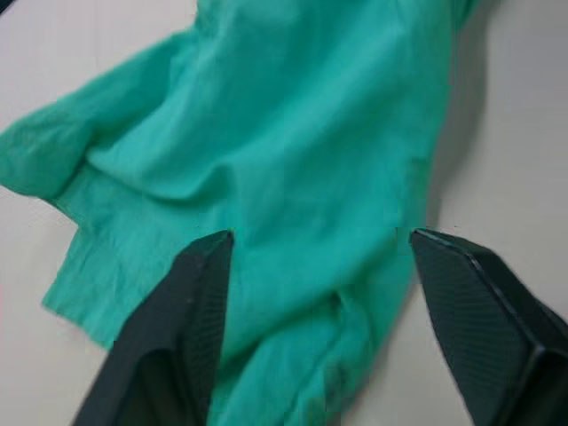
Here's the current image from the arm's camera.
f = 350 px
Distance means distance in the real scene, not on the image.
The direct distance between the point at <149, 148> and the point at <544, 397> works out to 20.1 centimeters.
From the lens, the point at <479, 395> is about 6.7 centimeters away.
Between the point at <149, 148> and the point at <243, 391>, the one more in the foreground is the point at <243, 391>.
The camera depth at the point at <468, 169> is 15.2 centimeters.
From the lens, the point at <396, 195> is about 14.0 centimeters away.
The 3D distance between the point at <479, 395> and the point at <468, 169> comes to 11.0 centimeters.
